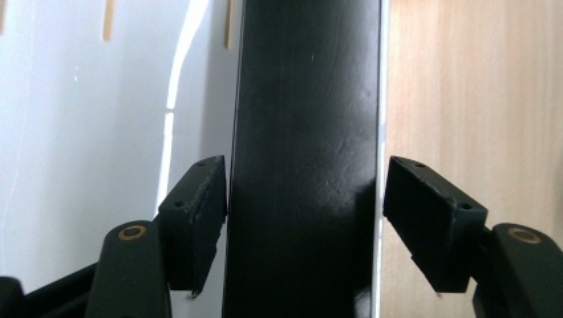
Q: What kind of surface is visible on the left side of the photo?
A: A smooth, light grey, reflective surface.
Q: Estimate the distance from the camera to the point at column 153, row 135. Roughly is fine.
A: approximately 15 cm
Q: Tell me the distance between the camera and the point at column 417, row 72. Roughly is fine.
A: approximately 16 cm
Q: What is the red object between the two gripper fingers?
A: The object between the fingers is black, not red.
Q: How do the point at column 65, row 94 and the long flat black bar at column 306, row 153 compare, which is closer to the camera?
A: the long flat black bar at column 306, row 153
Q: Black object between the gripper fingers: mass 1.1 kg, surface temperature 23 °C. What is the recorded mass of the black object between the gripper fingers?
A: 1.1 kg.
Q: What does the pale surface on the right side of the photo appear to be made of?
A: It appears to be made of wood or a wood-effect laminate.
